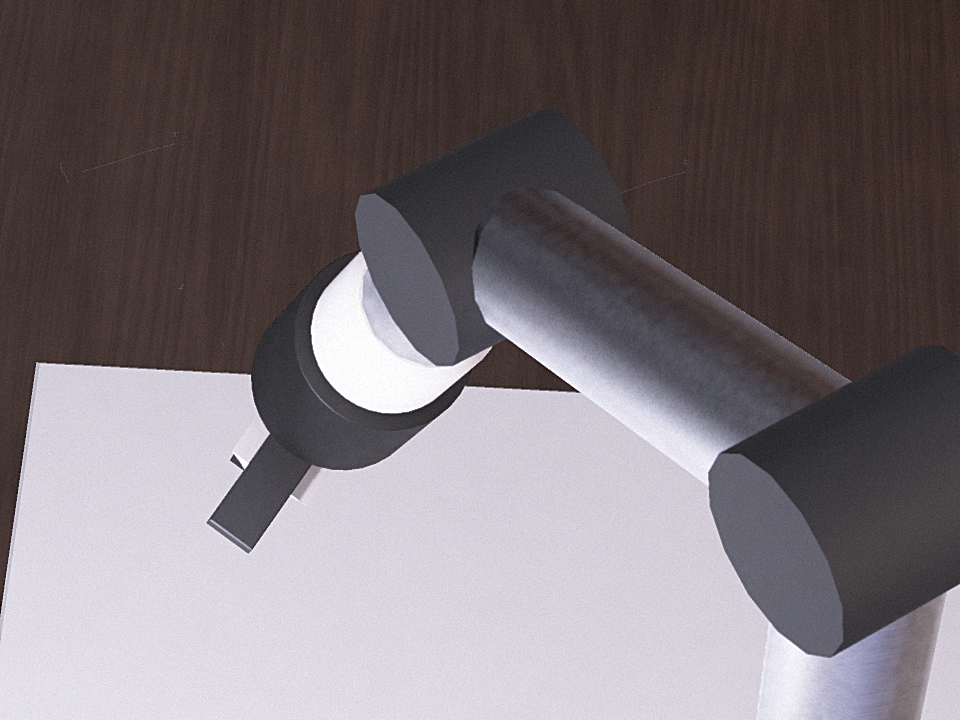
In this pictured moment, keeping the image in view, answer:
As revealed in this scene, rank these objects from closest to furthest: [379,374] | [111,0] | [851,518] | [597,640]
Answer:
[851,518] < [379,374] < [597,640] < [111,0]

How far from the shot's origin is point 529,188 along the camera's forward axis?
3.303 ft

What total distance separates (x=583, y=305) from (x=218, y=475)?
0.711m

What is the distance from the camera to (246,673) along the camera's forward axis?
5.186 feet

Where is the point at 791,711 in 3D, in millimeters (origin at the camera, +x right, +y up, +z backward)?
(80, -90, -916)

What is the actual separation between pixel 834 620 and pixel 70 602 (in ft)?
2.640

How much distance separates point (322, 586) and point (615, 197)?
0.621 m

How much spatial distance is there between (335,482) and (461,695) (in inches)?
4.95

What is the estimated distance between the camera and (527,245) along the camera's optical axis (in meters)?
0.980

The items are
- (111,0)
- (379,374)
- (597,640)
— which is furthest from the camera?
(111,0)

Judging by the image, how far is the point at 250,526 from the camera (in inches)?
46.39

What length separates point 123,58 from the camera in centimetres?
276.6

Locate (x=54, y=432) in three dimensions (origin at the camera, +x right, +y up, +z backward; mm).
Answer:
(-197, -34, -1651)

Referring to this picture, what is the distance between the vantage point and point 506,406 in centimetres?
166.7

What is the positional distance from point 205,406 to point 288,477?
1.577 ft

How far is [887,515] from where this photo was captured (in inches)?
32.91

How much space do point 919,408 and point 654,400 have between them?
3.49 inches

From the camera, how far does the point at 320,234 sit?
2.674 m

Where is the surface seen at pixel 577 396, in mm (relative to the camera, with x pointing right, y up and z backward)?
(46, -17, -1672)

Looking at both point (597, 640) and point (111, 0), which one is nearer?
point (597, 640)

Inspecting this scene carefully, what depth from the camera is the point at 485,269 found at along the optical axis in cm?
99.2

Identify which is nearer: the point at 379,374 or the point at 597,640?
the point at 379,374

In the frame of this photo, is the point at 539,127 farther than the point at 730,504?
Yes
